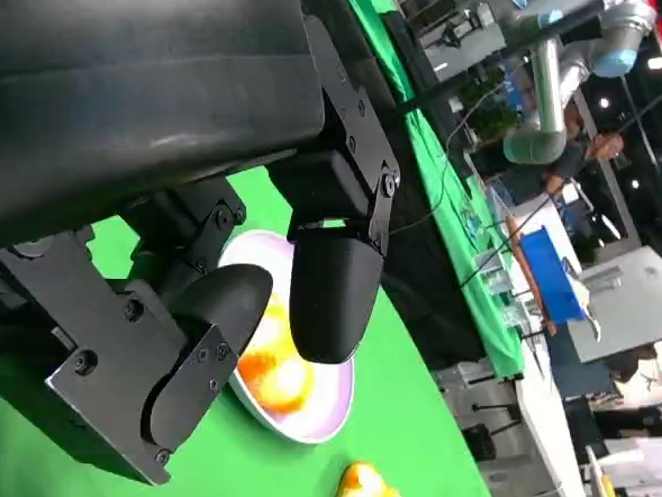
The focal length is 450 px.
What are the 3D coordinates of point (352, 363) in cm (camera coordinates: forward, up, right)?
(46.5, -12.2, 2.2)

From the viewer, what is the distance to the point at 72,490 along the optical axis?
0.212m

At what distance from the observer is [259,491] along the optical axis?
310 millimetres

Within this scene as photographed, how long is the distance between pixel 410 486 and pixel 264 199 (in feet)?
1.210

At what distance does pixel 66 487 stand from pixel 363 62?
88.1 cm

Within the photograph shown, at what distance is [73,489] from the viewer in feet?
0.699

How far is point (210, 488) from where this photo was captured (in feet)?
0.914

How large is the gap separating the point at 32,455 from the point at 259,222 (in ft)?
0.952

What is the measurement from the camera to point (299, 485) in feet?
1.144

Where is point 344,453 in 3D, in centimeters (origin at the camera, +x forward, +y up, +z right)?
(41.8, -19.7, 1.3)

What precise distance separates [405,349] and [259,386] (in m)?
0.368

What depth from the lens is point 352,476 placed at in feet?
1.278

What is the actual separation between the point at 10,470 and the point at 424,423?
1.691ft

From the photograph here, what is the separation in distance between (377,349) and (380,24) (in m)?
0.816

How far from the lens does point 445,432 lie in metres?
0.660

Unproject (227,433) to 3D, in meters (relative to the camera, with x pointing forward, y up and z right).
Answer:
(0.309, -0.131, -0.073)

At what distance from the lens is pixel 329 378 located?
0.440 metres

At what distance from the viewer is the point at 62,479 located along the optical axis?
211 millimetres
